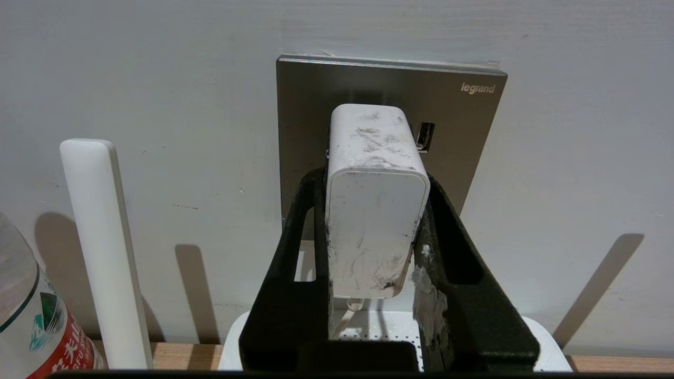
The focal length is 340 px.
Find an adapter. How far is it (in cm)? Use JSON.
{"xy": [375, 195], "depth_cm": 10.0}
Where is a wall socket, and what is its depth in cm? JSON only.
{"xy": [316, 106], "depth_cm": 14.2}
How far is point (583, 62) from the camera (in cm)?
14.8
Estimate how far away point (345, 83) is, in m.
0.137
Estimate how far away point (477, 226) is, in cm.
19.4
